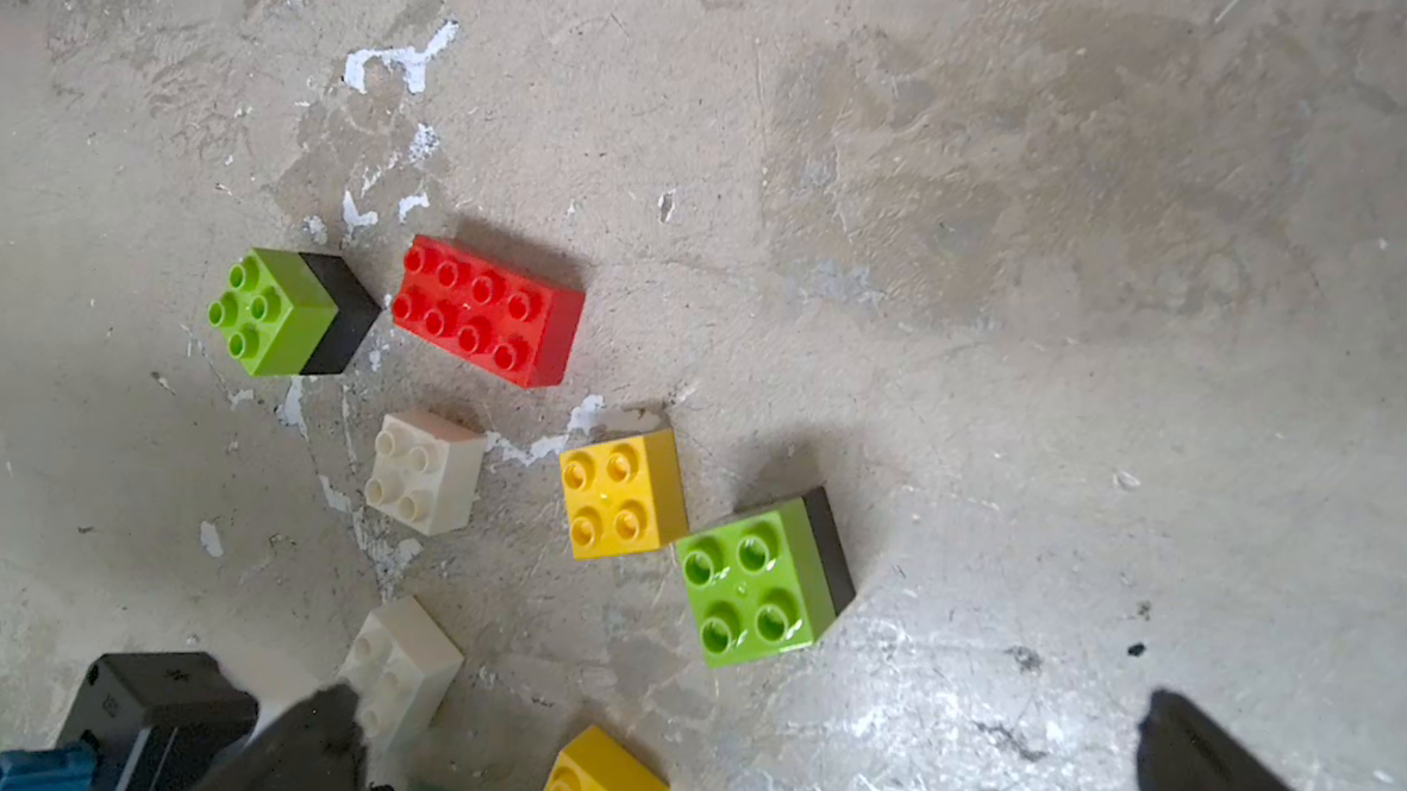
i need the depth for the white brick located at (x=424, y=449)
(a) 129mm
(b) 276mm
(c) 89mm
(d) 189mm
b
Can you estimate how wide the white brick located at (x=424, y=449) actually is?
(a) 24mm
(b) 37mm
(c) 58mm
b
